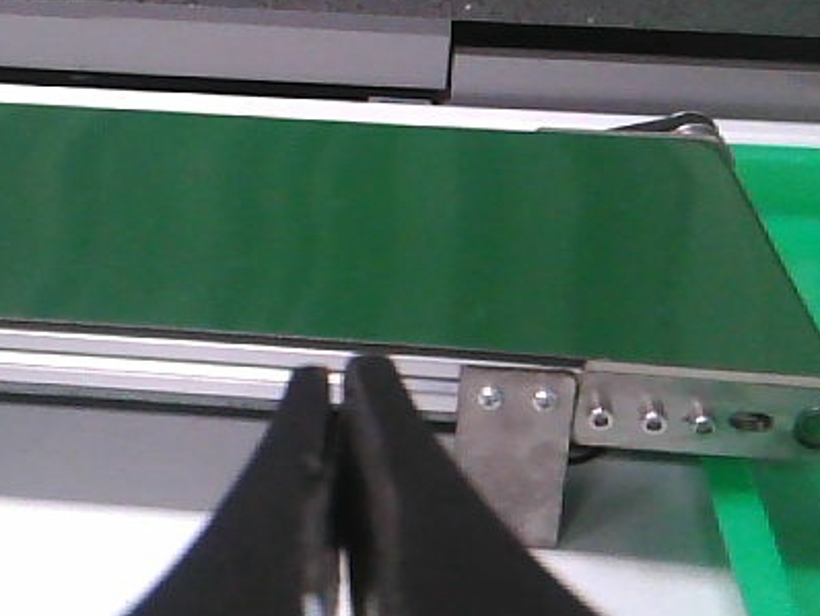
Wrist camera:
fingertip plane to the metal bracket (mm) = 157
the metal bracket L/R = right
